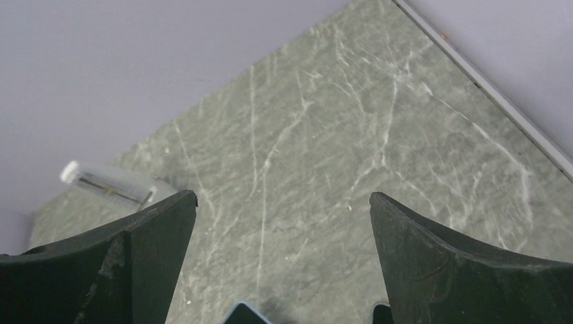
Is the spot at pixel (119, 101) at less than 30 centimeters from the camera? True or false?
false
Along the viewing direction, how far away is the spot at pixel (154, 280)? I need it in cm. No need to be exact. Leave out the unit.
11
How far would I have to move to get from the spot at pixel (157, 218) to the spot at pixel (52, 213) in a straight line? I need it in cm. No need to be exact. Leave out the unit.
96
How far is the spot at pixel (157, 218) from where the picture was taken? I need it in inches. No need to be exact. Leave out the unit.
4
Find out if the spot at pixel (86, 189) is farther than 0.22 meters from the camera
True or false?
true
